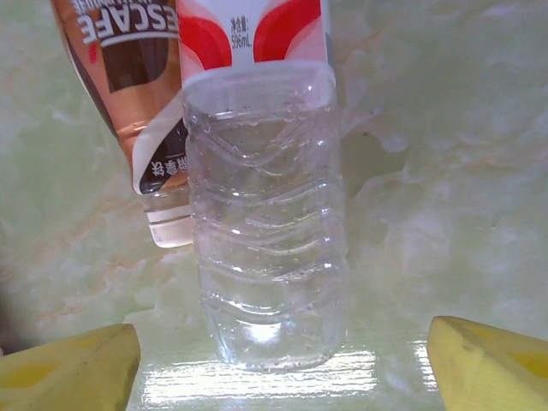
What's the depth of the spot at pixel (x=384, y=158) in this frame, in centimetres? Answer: approx. 16.6 cm
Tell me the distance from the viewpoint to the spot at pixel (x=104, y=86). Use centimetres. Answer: approx. 13.7 cm
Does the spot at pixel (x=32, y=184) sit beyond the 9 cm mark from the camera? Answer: yes
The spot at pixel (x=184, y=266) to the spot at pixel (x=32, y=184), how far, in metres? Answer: approx. 0.110 m
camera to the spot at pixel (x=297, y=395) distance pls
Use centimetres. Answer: approx. 17.8 cm
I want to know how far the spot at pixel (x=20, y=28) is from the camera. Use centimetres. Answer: approx. 20.0 cm
